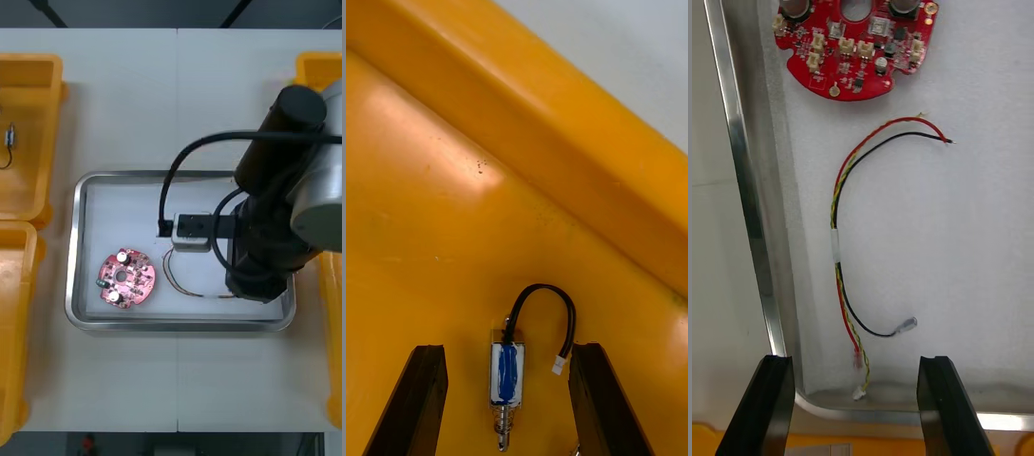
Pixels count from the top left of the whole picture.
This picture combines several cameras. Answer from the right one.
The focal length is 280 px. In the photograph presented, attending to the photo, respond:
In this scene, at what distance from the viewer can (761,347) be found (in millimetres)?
237

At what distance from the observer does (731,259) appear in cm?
22.5

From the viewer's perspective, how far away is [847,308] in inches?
8.11

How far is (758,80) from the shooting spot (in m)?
0.179

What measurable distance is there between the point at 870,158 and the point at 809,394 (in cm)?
17.5

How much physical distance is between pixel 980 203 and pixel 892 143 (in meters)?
0.068

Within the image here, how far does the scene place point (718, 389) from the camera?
253 millimetres

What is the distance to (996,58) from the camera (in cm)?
16.0

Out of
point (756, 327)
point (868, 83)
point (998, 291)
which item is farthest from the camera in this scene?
point (756, 327)

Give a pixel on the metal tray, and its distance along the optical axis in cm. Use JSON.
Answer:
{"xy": [748, 214], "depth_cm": 17.8}

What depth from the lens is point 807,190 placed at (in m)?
0.195

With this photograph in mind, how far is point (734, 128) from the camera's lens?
16.7cm

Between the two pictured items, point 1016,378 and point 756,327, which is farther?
point 756,327

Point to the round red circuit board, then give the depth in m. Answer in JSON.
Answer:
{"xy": [853, 51], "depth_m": 0.159}

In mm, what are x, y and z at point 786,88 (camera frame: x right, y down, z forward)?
(-46, -91, 184)

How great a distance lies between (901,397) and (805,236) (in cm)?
13.6

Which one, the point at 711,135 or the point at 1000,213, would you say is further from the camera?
the point at 711,135

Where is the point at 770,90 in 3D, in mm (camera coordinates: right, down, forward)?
(-57, -91, 185)

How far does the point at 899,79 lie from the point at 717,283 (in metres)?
0.207
